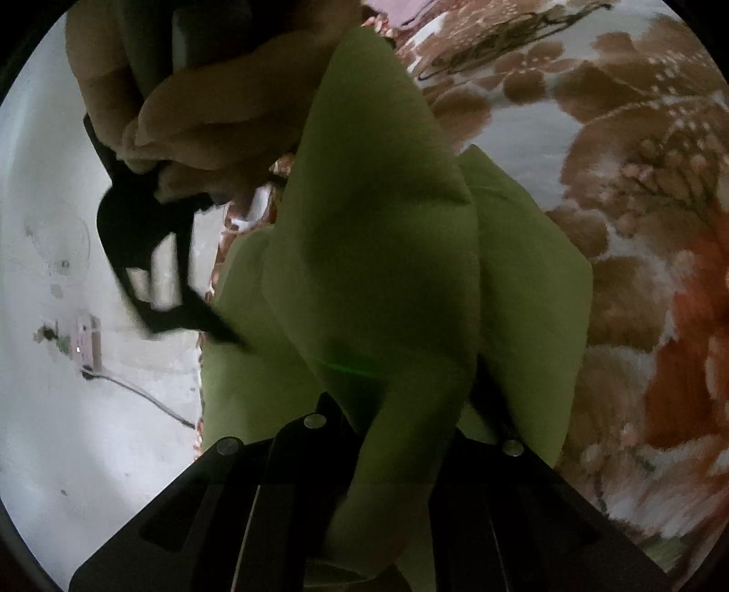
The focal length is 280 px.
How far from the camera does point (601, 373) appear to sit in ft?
0.24

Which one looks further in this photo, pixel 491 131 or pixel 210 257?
pixel 210 257

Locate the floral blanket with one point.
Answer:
[638, 205]

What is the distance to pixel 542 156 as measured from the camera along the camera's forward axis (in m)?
0.11

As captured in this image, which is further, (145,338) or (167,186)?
(145,338)

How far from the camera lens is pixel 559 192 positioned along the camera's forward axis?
0.11 metres

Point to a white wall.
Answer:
(69, 410)

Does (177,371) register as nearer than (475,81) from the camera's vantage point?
No

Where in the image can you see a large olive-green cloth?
[387, 273]

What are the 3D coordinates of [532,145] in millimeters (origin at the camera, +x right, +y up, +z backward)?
(91, 87, -119)

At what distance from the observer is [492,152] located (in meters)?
0.14

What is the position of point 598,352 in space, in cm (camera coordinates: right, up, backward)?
(8.6, -1.9, -7.8)

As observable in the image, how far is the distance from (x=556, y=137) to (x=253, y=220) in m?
0.57

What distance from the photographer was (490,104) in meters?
0.15

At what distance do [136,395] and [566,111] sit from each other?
3.228ft

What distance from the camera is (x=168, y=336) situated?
0.60 meters

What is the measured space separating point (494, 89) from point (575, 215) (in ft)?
0.41

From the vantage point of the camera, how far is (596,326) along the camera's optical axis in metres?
0.08

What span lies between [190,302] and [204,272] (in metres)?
0.54

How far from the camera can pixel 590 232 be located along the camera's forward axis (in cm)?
9.1
